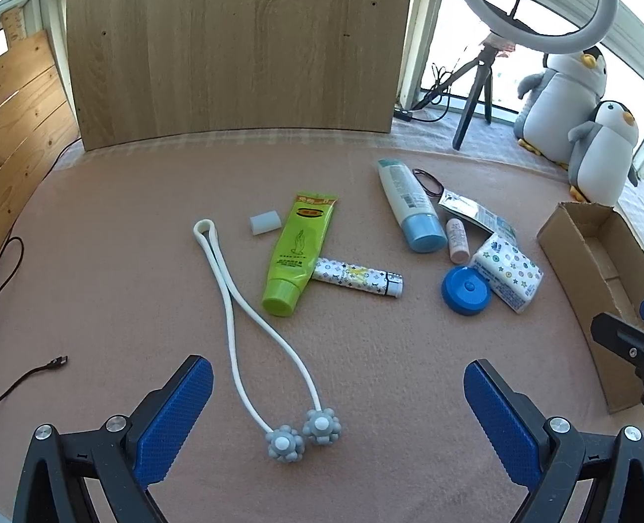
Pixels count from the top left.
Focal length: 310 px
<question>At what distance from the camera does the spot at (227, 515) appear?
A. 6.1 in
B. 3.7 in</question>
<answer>A. 6.1 in</answer>
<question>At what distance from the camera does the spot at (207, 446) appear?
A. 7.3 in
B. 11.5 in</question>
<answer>A. 7.3 in</answer>
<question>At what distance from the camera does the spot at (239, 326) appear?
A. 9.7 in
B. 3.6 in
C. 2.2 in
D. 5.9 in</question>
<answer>A. 9.7 in</answer>
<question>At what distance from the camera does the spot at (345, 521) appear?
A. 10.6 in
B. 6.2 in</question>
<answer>B. 6.2 in</answer>
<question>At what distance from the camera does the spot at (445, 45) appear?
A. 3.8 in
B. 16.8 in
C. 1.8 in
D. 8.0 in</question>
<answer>B. 16.8 in</answer>
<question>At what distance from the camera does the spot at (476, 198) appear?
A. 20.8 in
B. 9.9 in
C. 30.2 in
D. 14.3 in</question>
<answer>D. 14.3 in</answer>
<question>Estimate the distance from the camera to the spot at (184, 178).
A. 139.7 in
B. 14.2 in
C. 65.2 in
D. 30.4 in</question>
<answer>B. 14.2 in</answer>
